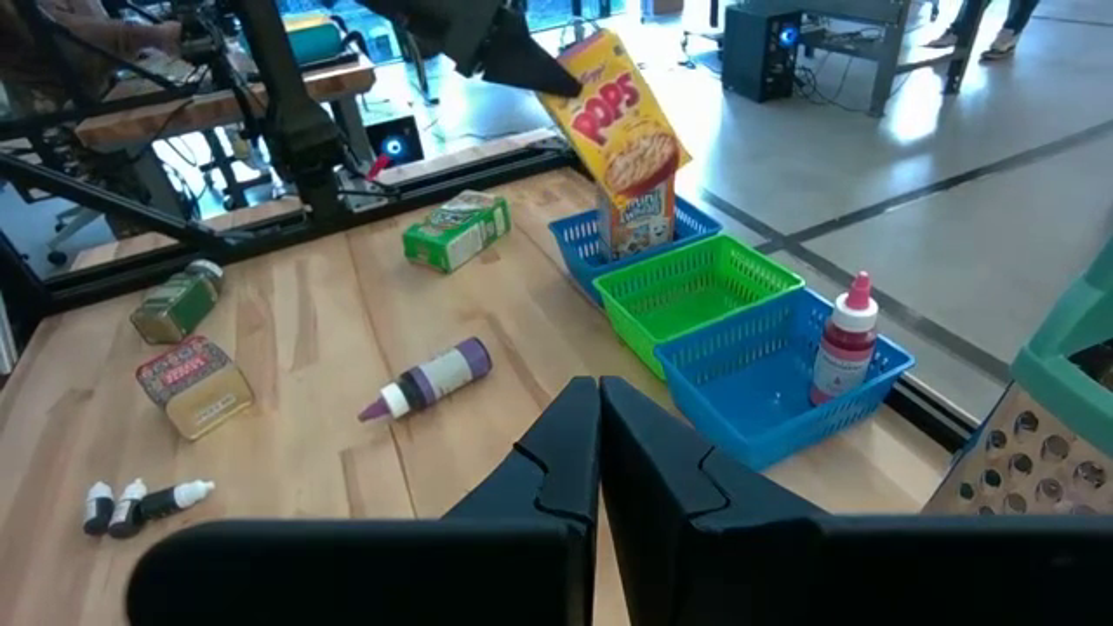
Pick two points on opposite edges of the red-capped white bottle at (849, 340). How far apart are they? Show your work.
Real size ~ 3.5 cm
Endpoints: (824, 333), (875, 347)
Size in the image = sqrt((875 - 824)**2 + (347 - 333)**2) = 53 px
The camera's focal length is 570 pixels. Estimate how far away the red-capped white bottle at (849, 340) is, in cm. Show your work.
Distance from the camera = focal length * real size / size in the image = 570 * 3.5 / 53 = 37.6 cm
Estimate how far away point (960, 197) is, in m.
2.281
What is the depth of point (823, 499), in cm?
37.9
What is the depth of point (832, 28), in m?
3.289
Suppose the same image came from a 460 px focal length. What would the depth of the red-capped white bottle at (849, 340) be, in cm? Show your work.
Distance from the camera = focal length * real size / size in the image = 460 * 3.5 / 53 = 30.4 cm
